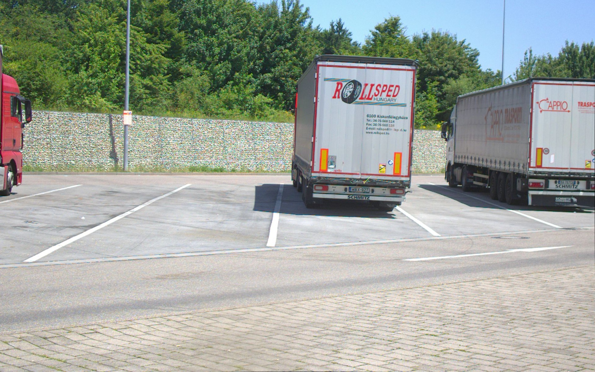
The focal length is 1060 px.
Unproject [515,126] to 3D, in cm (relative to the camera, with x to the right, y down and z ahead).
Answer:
(732, -183, 3543)

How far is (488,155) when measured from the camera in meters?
40.1

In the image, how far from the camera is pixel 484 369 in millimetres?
7348

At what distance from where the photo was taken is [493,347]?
8233 mm

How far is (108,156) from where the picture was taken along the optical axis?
157 ft

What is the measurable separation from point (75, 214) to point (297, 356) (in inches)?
684

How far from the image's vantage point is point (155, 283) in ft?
42.8

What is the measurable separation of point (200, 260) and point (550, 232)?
1098 cm

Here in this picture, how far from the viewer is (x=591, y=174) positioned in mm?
31975

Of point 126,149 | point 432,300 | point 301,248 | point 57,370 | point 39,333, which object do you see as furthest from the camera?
point 126,149

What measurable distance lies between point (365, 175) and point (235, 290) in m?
14.8

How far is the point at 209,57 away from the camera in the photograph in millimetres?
56251

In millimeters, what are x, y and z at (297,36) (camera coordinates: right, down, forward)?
(116, -8275, 60641)

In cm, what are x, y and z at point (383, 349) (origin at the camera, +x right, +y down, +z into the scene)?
(67, 125, 799)

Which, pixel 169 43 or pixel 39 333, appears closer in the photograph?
pixel 39 333

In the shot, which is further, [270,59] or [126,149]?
[270,59]

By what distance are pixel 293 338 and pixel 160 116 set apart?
139 ft

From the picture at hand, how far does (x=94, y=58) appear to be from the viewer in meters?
51.8

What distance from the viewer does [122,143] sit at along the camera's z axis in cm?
4836

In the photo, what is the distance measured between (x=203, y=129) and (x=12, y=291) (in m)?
40.1

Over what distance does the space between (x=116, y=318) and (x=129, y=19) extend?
46581mm

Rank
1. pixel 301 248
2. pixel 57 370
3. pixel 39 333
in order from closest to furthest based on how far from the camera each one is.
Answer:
pixel 57 370 → pixel 39 333 → pixel 301 248

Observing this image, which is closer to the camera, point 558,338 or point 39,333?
point 39,333
